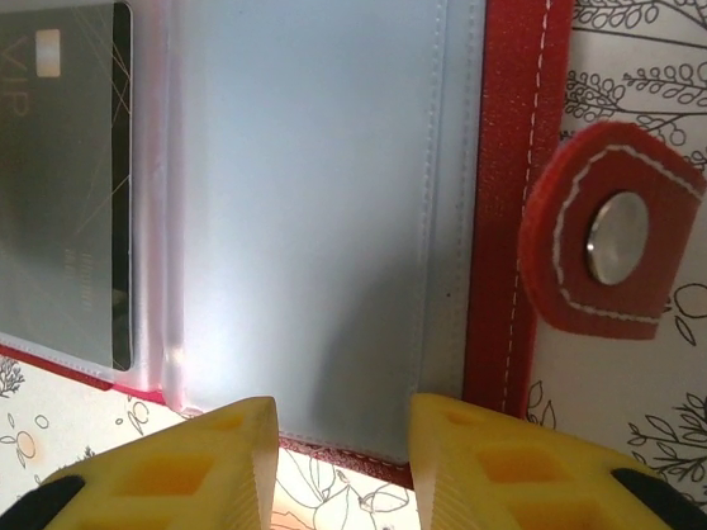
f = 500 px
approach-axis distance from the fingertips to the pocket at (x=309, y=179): 21 millimetres
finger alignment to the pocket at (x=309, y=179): left 7 millimetres, then up 40 millimetres
